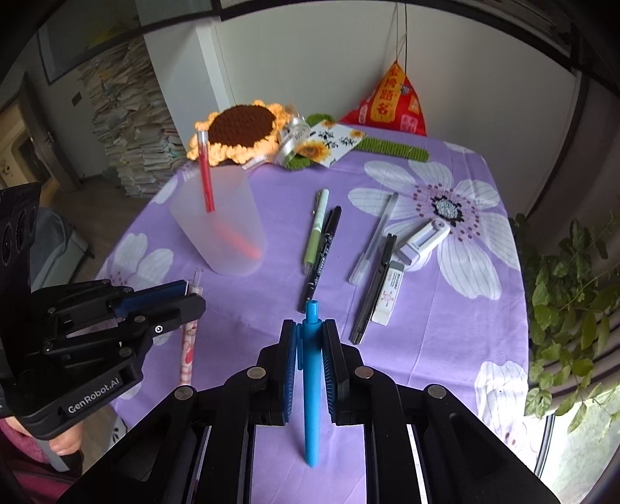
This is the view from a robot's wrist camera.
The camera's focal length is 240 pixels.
Guess how far the black marker seen at x=323, y=255 is from the lens. Roughly is fine.
Answer:
25 centimeters.
Guess how far the green pen seen at x=316, y=229 is from the lens. Roughly is fine.
Answer:
27 centimeters.
Guess how far the correction tape seen at x=424, y=239 is from the lens. Roughly is fine.
Answer:
24 centimeters.
Guess how far the blue pen seen at x=312, y=387 is from the lens. Roughly is fine.
Answer:
12 centimeters.
Guess how far the red pouch seen at x=391, y=103 is from the lens. Roughly is fine.
Answer:
41 centimeters.
Guess how far the patterned pen seen at x=188, y=349 is from the lens. Roughly is fine.
Answer:
15 centimeters.
Check which of the black utility knife seen at x=374, y=291 and the spot at x=288, y=115 is farther from the camera.
Answer:
The spot at x=288, y=115.
